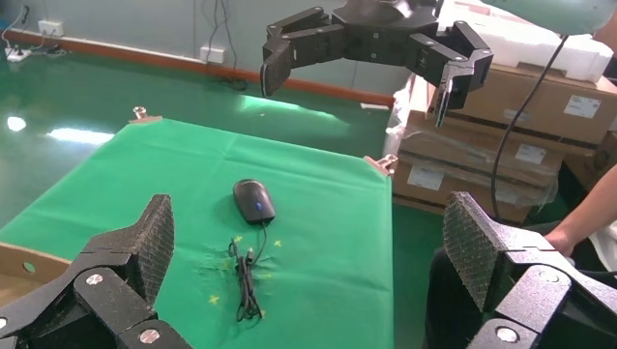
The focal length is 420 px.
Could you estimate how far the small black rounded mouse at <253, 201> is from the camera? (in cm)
71.1 cm

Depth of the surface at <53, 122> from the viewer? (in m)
2.490 m

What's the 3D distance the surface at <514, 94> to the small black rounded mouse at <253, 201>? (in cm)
136.3 cm

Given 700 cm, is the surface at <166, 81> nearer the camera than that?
Yep

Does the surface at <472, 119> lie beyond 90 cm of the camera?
Yep

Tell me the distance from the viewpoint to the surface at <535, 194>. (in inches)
74.9 in

